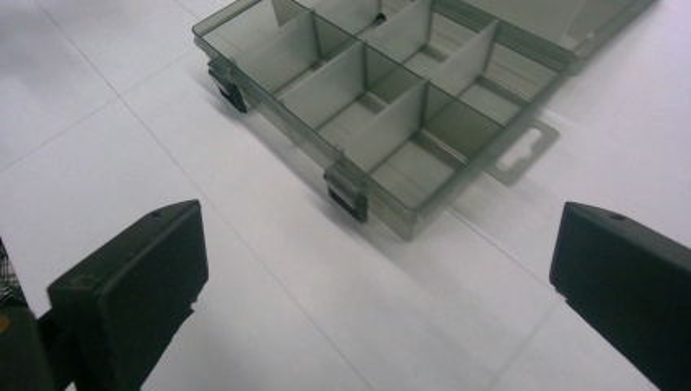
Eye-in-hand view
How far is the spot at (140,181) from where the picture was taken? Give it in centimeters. 22.6 centimeters
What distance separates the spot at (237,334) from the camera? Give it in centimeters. 17.5 centimeters
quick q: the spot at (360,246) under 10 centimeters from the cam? no
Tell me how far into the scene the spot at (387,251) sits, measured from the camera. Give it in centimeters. 18.6 centimeters
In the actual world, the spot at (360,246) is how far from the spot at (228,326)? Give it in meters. 0.078 meters
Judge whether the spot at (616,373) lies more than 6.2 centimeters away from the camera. yes
